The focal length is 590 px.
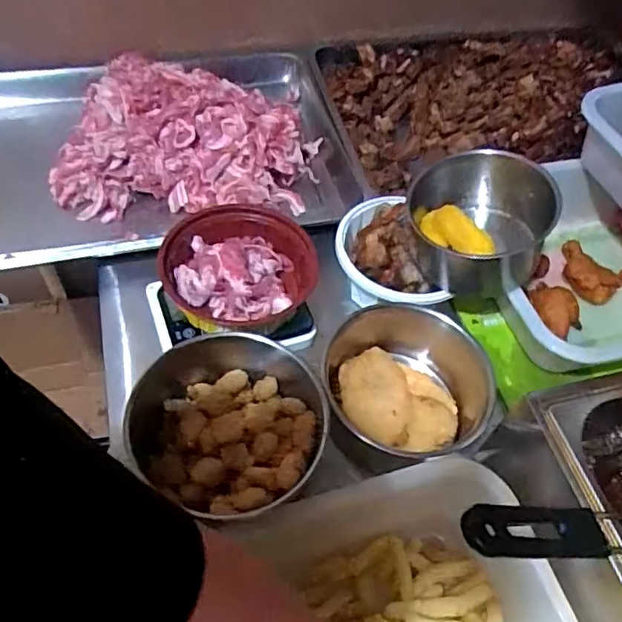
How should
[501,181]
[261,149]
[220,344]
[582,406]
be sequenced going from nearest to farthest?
[582,406], [220,344], [501,181], [261,149]

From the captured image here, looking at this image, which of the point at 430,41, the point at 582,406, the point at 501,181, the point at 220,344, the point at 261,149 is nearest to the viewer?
the point at 582,406

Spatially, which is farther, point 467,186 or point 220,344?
point 467,186

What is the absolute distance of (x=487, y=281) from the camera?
2.046ft

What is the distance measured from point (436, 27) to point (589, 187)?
0.350m

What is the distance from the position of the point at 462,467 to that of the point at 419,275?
252 mm

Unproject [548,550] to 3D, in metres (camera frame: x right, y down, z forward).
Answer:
(0.160, 0.161, 0.396)

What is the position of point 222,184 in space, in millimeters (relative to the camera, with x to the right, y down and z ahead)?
(-122, -174, 808)

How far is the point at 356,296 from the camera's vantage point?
74.9 centimetres

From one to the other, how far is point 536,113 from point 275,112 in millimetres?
385

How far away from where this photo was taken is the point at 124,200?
0.808m

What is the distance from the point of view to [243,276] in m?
0.647

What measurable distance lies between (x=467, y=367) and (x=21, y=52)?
2.896 ft

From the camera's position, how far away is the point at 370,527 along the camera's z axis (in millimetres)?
543

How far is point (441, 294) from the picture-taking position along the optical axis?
0.669 metres

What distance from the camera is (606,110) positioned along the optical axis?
0.737 meters

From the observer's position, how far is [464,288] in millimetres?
651

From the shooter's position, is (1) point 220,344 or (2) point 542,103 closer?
(1) point 220,344

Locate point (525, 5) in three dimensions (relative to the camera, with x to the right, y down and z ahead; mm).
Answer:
(346, -493, 949)

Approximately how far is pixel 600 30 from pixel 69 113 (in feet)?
2.868

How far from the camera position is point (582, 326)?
73.9 cm

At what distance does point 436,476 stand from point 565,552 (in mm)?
150

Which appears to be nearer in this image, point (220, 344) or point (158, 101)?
point (220, 344)
